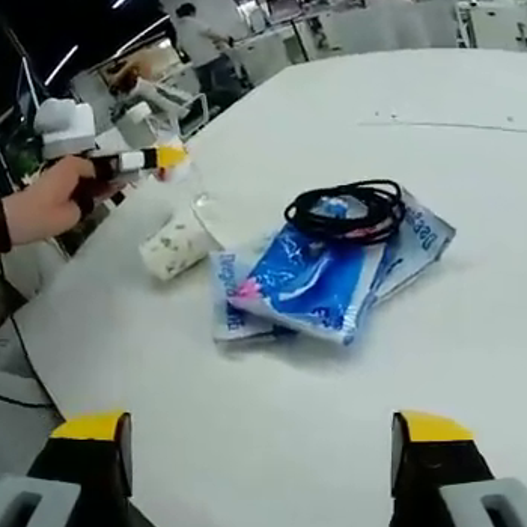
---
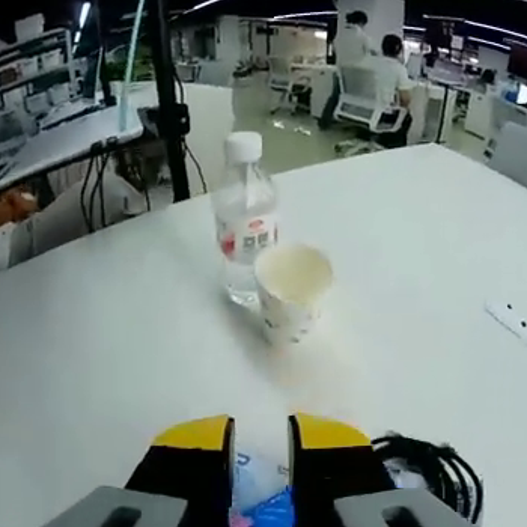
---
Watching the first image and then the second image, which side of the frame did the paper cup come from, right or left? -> left
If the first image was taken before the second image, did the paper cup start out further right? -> no
